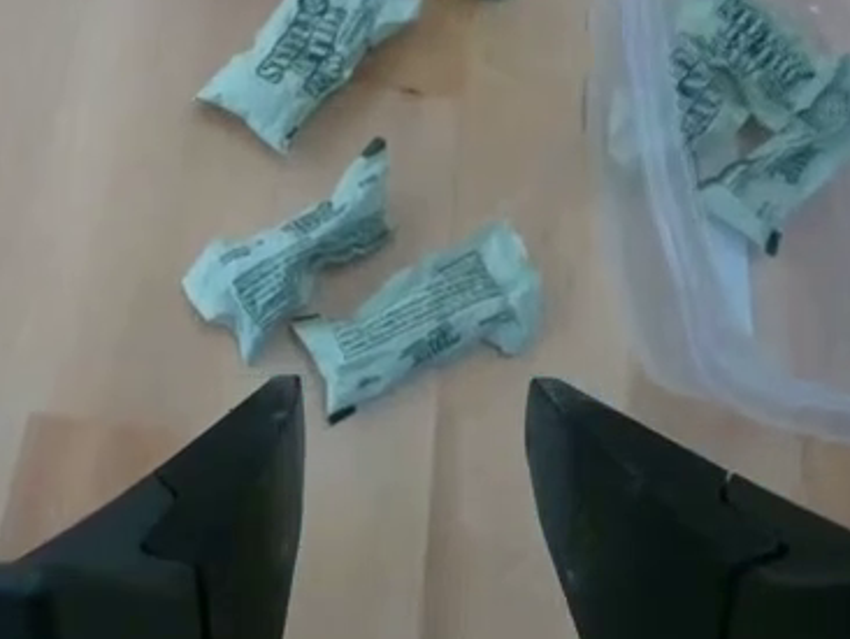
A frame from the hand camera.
Project the fingertip-to-tub seen at x=639, y=307 vector onto the approach axis: how long is it (centimeters)?
7.5 centimetres
Which way is the tub seen at x=639, y=307, left or right of the gripper jaws?
right
